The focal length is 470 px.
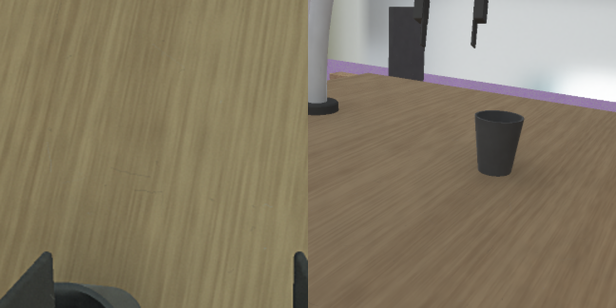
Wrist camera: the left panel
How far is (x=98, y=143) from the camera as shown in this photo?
344mm

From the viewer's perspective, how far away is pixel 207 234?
31.9 cm

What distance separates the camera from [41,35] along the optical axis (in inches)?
14.47

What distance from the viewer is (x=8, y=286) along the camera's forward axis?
0.339m

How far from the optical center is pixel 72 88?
0.355 meters

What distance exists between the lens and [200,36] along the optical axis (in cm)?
34.4

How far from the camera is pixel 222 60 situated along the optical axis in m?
0.338

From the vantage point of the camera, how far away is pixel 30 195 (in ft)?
1.139
